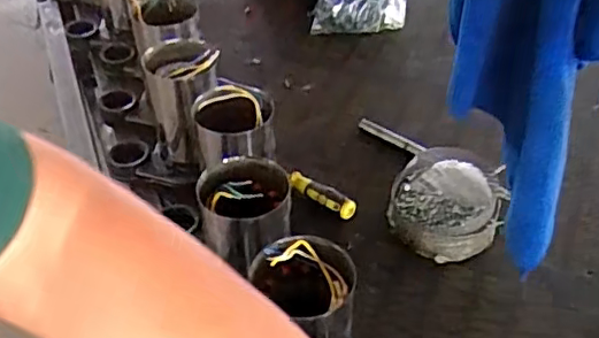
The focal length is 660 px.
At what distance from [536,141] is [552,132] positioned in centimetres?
1.3

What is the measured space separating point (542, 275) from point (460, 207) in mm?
126

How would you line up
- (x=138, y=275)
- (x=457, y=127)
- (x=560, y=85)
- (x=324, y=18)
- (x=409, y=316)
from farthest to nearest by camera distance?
(x=324, y=18)
(x=457, y=127)
(x=409, y=316)
(x=560, y=85)
(x=138, y=275)

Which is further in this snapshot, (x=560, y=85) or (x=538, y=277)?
(x=538, y=277)

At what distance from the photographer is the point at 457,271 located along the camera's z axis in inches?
31.01

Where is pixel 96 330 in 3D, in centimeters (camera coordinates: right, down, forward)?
(-10.3, 8.2, 33.3)

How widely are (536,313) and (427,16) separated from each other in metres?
0.629

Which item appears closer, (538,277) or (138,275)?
(138,275)

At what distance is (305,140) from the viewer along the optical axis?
0.964 m

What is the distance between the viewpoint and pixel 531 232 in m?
0.478

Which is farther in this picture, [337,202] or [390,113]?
[390,113]

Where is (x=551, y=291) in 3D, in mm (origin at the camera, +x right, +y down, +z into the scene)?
(294, 143, 754)

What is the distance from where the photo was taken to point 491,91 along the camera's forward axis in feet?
1.625

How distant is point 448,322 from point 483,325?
0.039 meters

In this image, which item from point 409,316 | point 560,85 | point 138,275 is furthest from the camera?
point 409,316

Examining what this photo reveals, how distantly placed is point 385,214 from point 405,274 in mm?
90

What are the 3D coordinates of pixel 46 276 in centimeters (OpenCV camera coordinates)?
(-12.7, 5.4, 33.2)

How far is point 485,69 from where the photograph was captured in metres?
0.491

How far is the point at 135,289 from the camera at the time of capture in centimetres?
32.6

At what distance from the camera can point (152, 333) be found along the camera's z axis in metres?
0.324

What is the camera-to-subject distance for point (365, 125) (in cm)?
98.2

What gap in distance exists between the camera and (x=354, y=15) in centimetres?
118.6

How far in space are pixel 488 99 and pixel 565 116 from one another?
0.256 feet
